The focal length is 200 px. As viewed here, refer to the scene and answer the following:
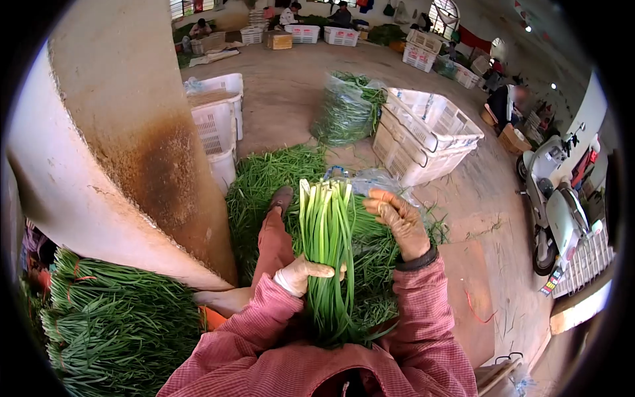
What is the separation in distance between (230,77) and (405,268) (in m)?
1.65

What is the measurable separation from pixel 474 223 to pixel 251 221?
4.947 feet

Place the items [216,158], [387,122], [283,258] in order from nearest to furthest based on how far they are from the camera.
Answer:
1. [283,258]
2. [216,158]
3. [387,122]

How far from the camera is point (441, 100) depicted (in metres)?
1.16

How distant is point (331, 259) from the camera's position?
303mm

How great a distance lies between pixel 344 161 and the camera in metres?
1.28

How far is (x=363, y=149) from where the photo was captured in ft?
4.43

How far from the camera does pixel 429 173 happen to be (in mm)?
1095

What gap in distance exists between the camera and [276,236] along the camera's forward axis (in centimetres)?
51.7

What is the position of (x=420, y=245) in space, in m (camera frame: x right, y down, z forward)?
(0.158, 0.065, 0.260)

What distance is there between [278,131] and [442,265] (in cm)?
131.2

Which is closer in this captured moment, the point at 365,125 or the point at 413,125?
the point at 413,125

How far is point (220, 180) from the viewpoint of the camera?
86.6cm

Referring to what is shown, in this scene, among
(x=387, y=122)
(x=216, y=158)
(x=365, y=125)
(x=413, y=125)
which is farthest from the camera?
(x=365, y=125)

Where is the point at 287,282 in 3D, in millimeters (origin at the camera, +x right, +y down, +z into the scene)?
(-40, 136, 318)

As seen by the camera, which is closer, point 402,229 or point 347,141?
point 402,229

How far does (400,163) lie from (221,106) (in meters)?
1.10

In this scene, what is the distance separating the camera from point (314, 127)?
1.34 m

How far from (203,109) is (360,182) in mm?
975

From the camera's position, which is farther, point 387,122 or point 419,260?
point 387,122

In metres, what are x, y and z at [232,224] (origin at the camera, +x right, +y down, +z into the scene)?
(-0.358, 0.109, 0.869)

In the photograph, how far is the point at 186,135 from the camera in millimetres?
453

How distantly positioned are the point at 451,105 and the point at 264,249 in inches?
64.21
